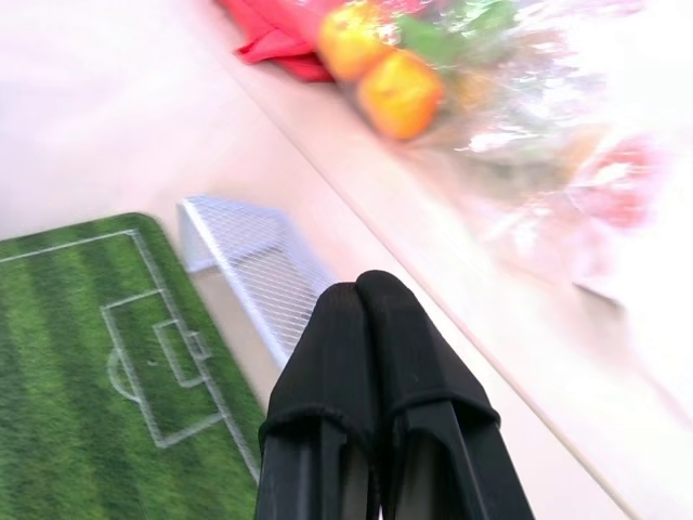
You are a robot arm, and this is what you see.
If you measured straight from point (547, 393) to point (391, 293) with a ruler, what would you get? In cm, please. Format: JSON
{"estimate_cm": 22.3}
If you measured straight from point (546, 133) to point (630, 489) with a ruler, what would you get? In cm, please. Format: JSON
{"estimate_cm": 23.0}
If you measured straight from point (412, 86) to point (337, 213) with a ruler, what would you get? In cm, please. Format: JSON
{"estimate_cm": 14.1}
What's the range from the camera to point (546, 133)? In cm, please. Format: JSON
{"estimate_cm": 30.9}
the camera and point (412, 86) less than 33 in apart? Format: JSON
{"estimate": true}
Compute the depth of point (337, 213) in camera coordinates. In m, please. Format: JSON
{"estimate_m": 0.316}
